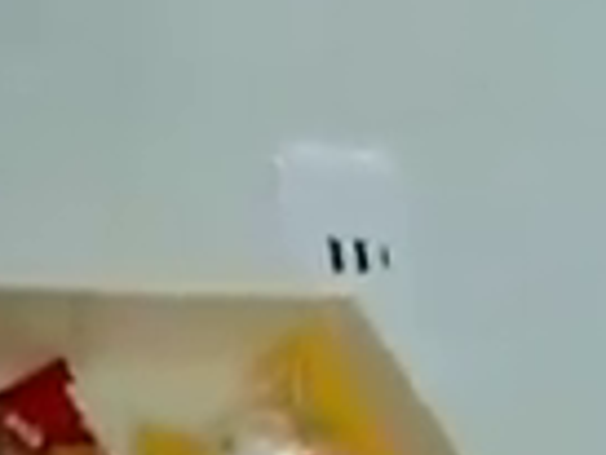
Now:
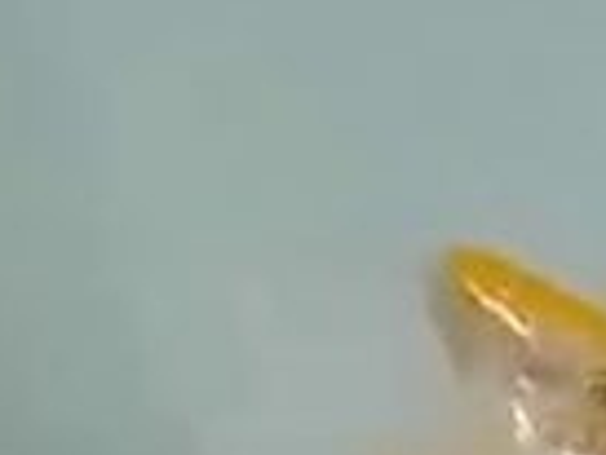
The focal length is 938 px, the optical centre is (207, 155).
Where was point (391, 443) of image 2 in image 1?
out of view
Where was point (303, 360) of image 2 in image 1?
out of view
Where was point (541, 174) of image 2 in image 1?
out of view
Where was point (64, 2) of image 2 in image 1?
out of view
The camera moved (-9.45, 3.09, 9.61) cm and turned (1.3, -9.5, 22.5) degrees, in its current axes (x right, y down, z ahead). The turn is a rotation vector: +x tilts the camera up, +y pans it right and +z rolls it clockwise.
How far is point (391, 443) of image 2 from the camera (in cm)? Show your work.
Same point in image 1: out of view, so can't triangulate
Depth by eye ≈ 16.0 cm
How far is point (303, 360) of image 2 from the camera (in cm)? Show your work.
Same point in image 1: out of view, so can't triangulate
Depth by eye ≈ 16.8 cm
